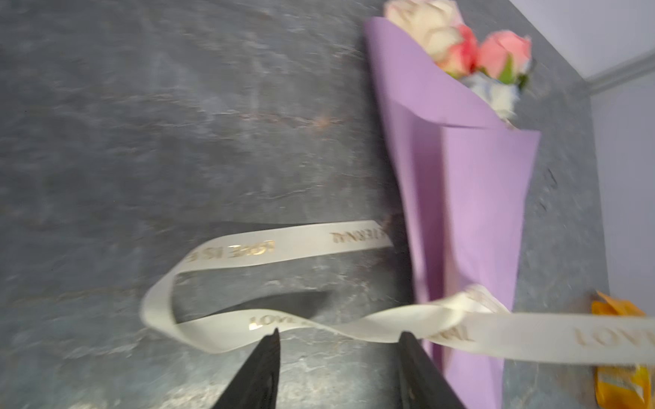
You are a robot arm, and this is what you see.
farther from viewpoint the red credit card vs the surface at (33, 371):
Not visible.
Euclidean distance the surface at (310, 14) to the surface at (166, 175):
19.7 centimeters.
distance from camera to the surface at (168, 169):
17.9 centimeters.
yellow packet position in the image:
(627, 382)
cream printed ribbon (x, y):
(242, 249)
